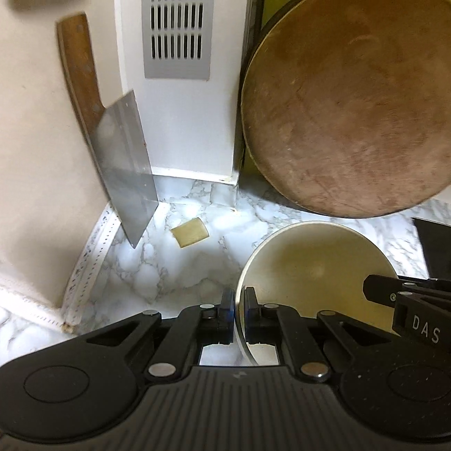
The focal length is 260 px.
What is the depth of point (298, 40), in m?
0.20
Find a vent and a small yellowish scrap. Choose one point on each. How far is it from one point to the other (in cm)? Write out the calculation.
Vent: pixel (177, 38), depth: about 22.1 cm
Small yellowish scrap: pixel (190, 231), depth: about 36.2 cm
Gap in the image plane: about 21.1 cm
Depth gap = 36.2 - 22.1 = 14.1 cm
Total distance = sqrt(gap in the image plane^2 + depth gap^2) = sqrt(21.1^2 + 14.1^2) = 25.4 cm
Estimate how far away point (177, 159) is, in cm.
35.4
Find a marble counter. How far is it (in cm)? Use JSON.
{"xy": [158, 271], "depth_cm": 33.1}
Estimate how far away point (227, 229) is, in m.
0.38
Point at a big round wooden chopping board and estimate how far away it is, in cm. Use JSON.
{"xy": [370, 115], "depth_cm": 25.6}
